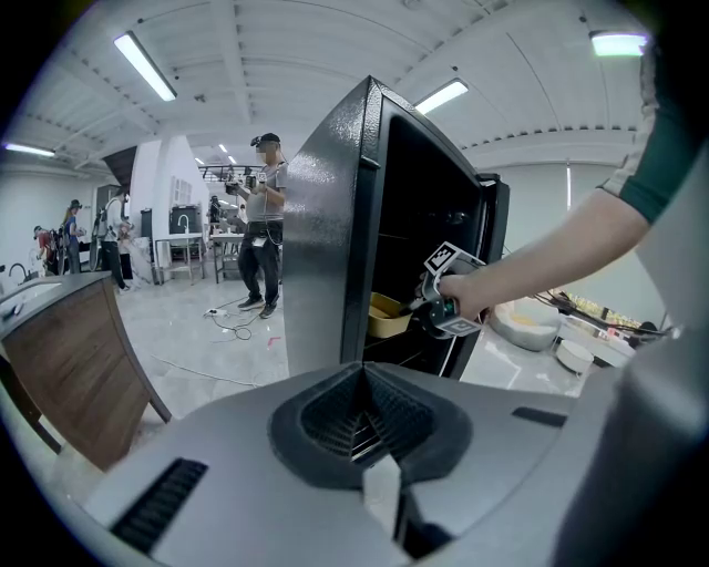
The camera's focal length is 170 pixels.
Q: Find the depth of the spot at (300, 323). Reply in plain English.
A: Its depth is about 319 mm.
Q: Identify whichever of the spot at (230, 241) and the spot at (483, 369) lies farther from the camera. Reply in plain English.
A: The spot at (230, 241), I'd say.
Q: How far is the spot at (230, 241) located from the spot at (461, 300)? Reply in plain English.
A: I'd say 3073 mm.
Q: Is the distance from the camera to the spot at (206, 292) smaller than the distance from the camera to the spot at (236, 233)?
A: Yes.
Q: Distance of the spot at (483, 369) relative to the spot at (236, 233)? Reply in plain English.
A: About 3968 mm, straight-line.
